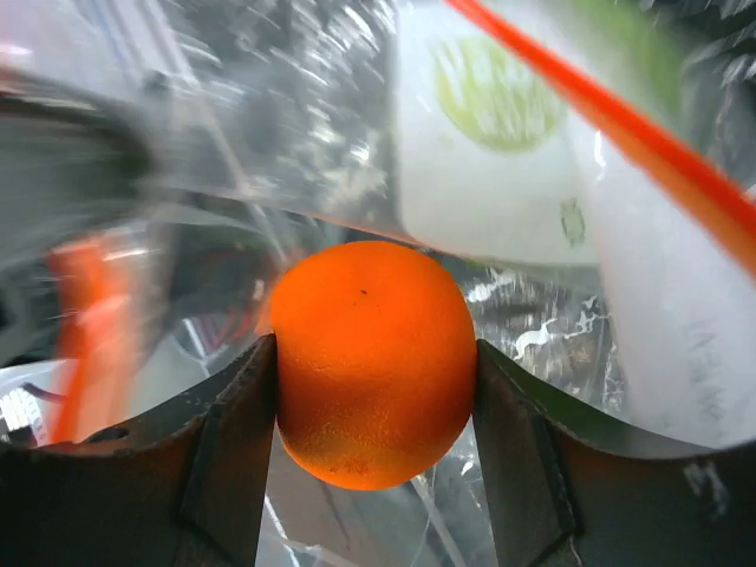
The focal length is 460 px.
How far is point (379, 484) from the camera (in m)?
0.126
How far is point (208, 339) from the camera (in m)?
0.360
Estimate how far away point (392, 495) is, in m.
0.290
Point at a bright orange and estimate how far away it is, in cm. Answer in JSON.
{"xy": [372, 360], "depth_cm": 11.8}
